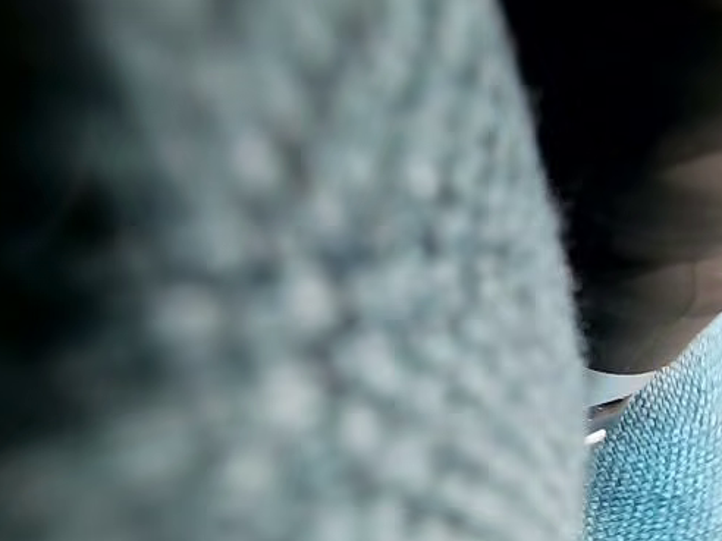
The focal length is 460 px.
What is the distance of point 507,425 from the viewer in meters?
0.062

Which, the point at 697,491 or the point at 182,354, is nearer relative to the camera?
the point at 182,354

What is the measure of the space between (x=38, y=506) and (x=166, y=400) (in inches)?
0.44

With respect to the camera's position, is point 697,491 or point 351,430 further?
point 697,491

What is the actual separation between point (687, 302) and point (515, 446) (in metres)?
0.033

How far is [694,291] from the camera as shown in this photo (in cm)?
6.2

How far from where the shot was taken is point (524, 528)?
0.062 meters

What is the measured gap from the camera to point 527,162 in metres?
0.065

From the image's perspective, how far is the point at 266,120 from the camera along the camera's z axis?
4.4 centimetres

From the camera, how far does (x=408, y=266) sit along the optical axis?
0.172 feet

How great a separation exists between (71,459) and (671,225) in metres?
0.068

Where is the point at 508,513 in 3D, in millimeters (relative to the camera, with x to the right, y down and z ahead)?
(21, 34, 60)

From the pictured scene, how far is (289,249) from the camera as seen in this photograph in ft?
0.149

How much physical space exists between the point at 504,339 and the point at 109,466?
0.048 m

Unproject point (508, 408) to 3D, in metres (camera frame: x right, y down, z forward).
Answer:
(0.021, 0.020, 0.063)

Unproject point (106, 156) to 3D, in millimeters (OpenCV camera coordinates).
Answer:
(-20, -9, 39)

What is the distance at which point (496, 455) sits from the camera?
0.196 ft

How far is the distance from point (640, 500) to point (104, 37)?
0.110m

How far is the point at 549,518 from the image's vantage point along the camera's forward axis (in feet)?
0.216

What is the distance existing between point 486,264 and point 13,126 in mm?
48
